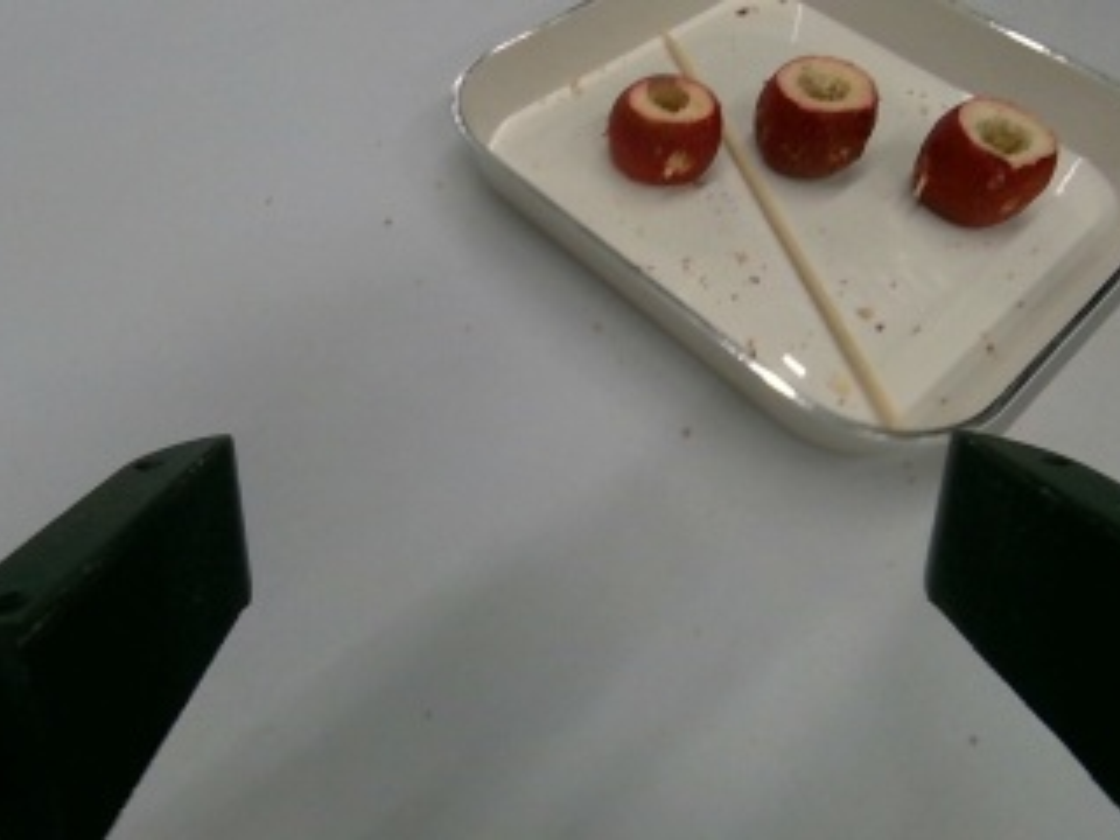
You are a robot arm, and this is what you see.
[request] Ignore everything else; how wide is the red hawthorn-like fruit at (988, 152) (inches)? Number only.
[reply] 1.1
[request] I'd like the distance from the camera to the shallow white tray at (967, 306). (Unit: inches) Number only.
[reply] 7.1
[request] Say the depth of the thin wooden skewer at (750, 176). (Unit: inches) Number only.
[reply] 7.9
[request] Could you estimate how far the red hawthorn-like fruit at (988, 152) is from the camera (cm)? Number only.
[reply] 17.9
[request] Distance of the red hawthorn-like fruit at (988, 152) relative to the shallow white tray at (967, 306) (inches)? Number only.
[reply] 1.4
